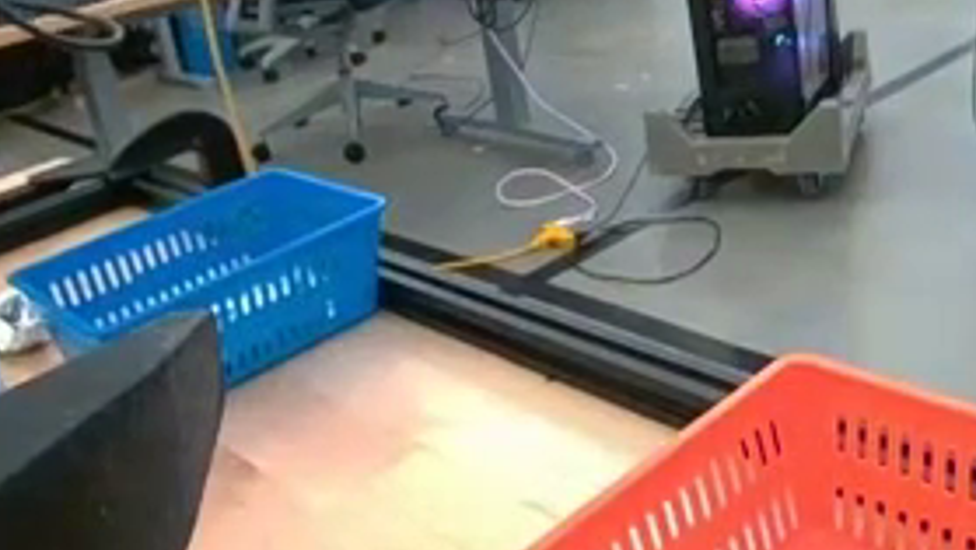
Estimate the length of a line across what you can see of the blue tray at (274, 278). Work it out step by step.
True size ≈ 15.5 cm
Edge pixels: (63, 353), (379, 221)
Size in the image = √((379 − 63)² + (353 − 221)²) = 342 px
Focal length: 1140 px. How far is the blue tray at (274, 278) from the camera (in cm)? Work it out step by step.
Depth = focal length × true size / size in the image = 1140 × 15.5 / 342 = 51.7 cm
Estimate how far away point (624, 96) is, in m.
3.313
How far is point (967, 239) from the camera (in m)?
2.192
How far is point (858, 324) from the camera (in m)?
1.964
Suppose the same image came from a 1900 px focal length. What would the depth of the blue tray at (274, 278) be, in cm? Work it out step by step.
Depth = focal length × true size / size in the image = 1900 × 15.5 / 342 = 86.1 cm
